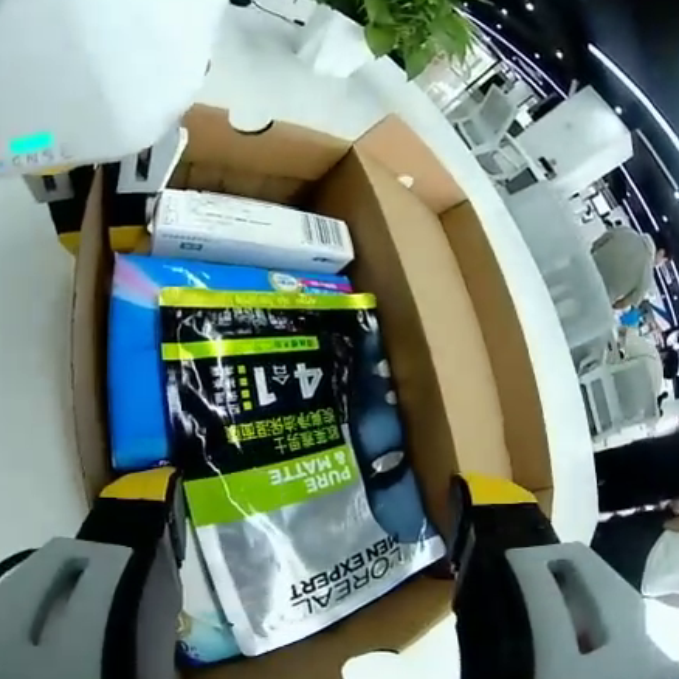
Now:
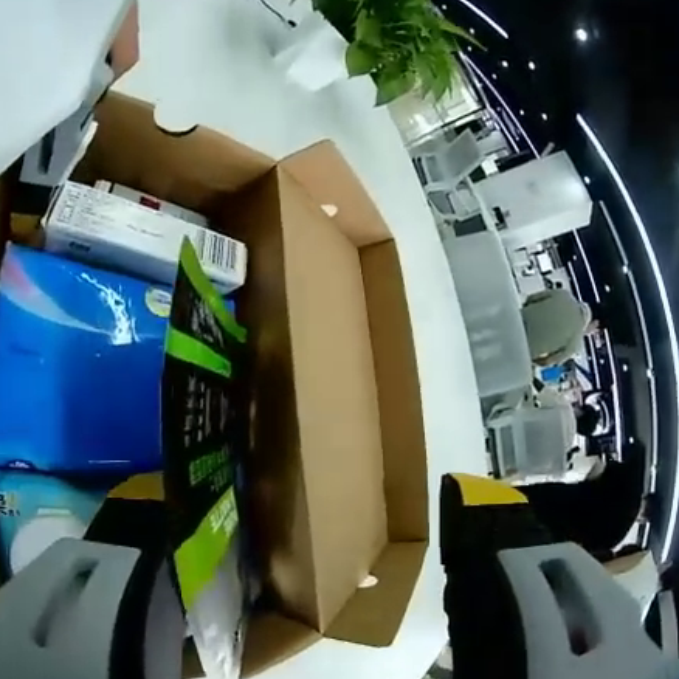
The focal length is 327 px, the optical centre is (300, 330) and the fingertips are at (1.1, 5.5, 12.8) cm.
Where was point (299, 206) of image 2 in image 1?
[384, 181]
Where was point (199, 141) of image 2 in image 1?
[278, 135]
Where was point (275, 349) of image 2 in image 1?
[401, 316]
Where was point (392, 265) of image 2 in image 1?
[474, 225]
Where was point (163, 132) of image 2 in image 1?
[241, 133]
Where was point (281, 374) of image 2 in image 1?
[409, 336]
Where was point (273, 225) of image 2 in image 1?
[365, 202]
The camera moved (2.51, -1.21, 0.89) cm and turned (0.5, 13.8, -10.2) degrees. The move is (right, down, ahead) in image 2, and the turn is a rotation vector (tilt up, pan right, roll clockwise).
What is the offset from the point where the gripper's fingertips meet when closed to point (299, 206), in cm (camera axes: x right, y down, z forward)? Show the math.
Same point in image 1: (384, 181)
Lens distortion: too large to triangulate
Estimated depth: about 20.9 cm
Right of the camera: about -0.1 cm
Down from the camera: about -8.3 cm
From the fingertips = (right, down, depth) - fingertips = (-0.1, -8.3, 20.9) - (1.1, 5.5, 12.8) = (-1.2, -13.8, 8.1) cm
Is that point where the fingertips would close? no
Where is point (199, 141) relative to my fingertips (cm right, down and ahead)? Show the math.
Same point in image 1: (278, 135)
Lens distortion: too large to triangulate
Estimated depth: about 16.2 cm
Right of the camera: about -6.0 cm
Down from the camera: about -11.1 cm
From the fingertips = (right, down, depth) - fingertips = (-6.0, -11.1, 16.2) - (1.1, 5.5, 12.8) = (-7.1, -16.6, 3.4) cm
Is that point where the fingertips would close? no
